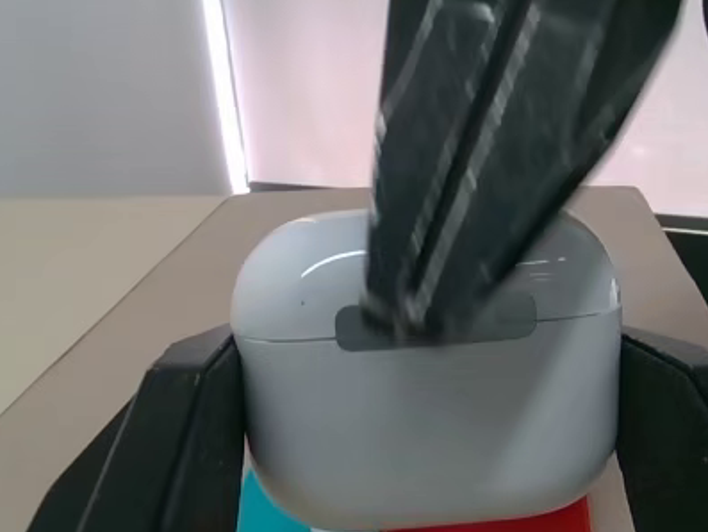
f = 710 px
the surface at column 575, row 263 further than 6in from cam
No.
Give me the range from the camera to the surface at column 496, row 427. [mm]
87mm.
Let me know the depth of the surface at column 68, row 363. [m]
0.409m.
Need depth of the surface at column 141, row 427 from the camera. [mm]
71mm.
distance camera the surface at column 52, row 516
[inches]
2.4in.
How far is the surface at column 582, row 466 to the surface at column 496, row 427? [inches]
0.5in.
